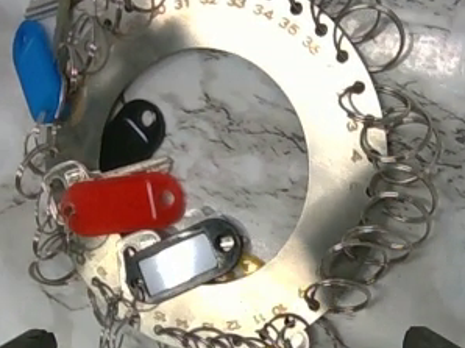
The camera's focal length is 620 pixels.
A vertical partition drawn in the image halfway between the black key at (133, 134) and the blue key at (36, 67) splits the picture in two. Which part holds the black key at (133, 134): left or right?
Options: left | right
right
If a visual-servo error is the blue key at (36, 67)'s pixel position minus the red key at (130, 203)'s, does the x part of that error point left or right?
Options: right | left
left
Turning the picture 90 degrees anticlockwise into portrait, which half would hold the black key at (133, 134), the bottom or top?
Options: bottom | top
bottom
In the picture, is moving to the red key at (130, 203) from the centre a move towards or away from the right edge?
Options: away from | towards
away from
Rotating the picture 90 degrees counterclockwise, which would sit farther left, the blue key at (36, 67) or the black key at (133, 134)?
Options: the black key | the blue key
the blue key
